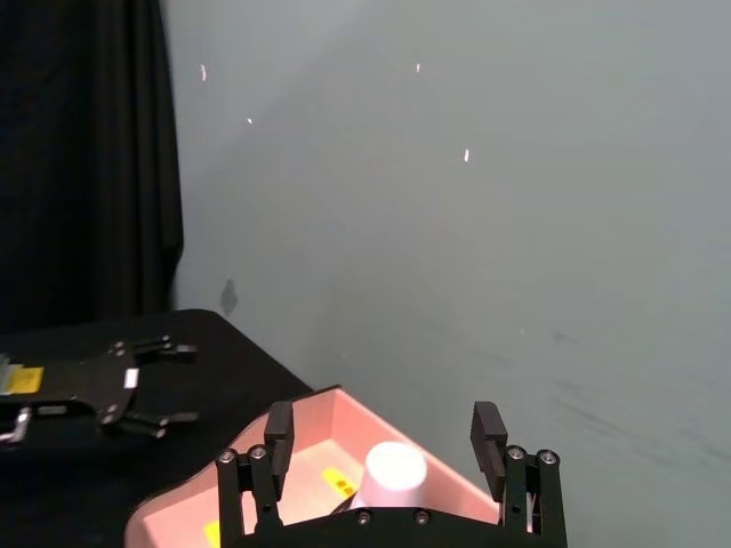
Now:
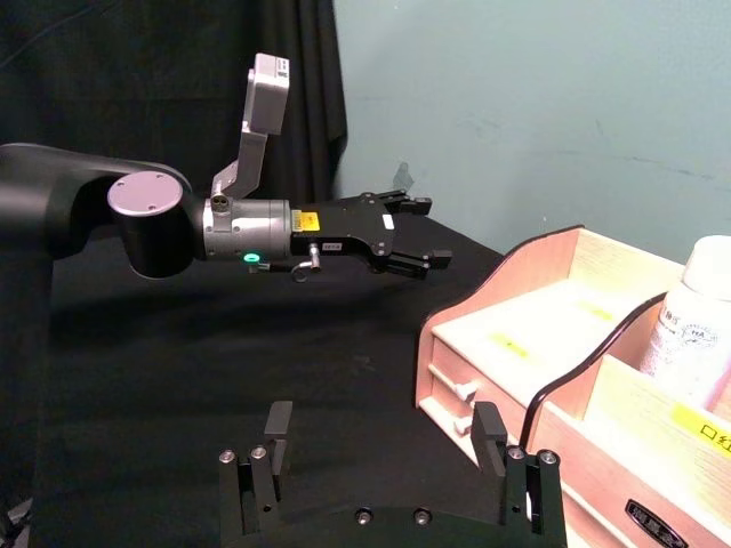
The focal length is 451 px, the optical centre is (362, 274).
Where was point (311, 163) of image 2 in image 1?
[141, 270]
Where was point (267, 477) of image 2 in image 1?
on the gripper
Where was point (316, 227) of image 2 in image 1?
[34, 388]
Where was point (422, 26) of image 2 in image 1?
[246, 157]
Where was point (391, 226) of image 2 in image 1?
[132, 384]
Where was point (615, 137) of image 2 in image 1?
[393, 289]
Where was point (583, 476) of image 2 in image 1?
out of view
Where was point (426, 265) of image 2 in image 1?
[160, 433]
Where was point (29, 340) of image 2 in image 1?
out of view
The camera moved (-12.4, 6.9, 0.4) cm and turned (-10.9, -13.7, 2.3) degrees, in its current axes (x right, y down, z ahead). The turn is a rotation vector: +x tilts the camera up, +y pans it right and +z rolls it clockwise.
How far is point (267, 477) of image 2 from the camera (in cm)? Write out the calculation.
Match in image 1: it moves with the camera, so can't triangulate
Depth ≈ 13.0 cm
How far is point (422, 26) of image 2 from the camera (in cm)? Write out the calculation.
Match in image 1: (246, 157)
Lens distortion: small
With the camera's turn undone = (246, 157) rotated by (10.9, 13.7, -2.3) degrees = (346, 68)
Shift in x = 346 - 422 = -76 px
Pixels from centre = 346 - 362 = -16 px
Depth = (focal length * move right - pixels from centre * move ahead) / shift = (451 * (-12.4) - (-16) * 0.4) / (-76) = (-5592.4 - (-6.4)) / (-76) = -5586 / (-76) = 73.5 cm
